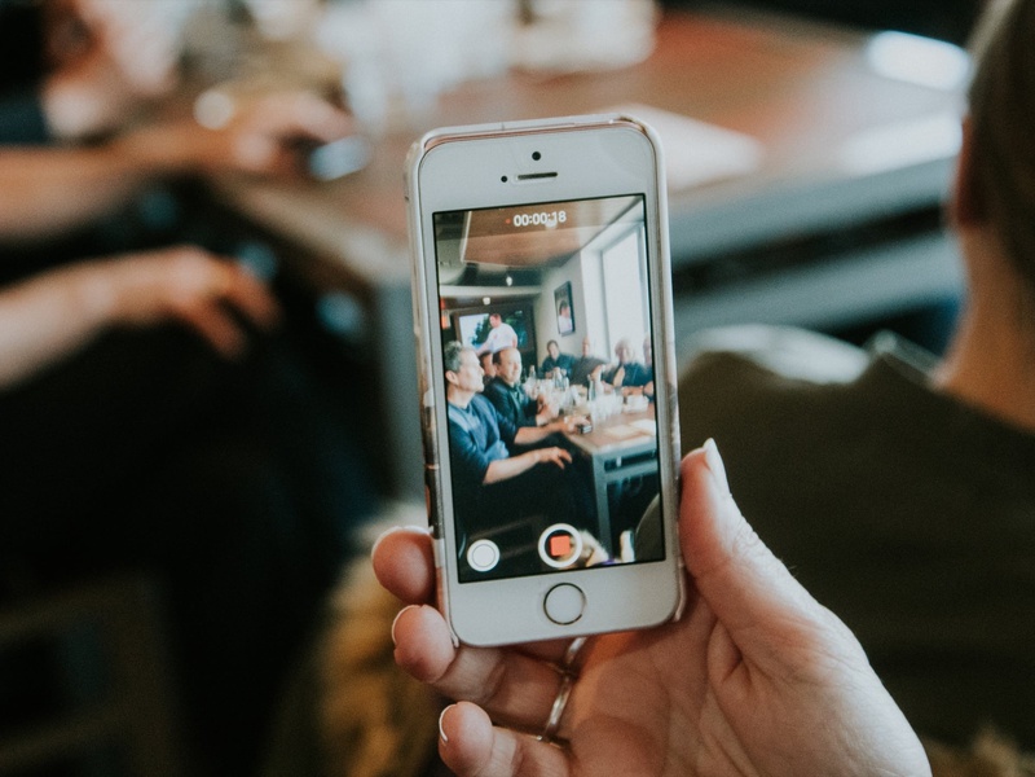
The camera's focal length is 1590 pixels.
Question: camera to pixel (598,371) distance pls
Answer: 38.0 cm.

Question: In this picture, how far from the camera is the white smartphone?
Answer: 37.7 cm.

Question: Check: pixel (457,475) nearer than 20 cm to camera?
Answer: Nope.

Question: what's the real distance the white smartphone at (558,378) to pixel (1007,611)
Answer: 13.4 cm.

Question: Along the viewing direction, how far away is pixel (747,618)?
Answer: 37.5 cm.

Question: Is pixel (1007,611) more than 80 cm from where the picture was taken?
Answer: Nope.

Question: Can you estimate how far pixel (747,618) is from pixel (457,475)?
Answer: 7.7 cm.

